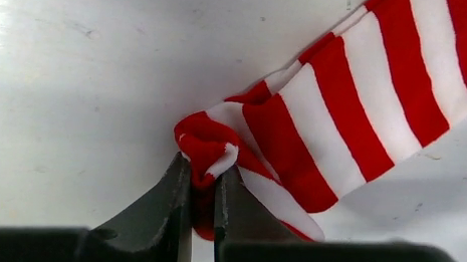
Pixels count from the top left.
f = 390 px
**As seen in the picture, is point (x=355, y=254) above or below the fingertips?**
below

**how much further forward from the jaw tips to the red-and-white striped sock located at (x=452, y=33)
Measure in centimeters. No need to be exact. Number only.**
5

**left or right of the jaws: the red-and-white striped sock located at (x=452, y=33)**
right

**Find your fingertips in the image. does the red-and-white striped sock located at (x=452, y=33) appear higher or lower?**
higher

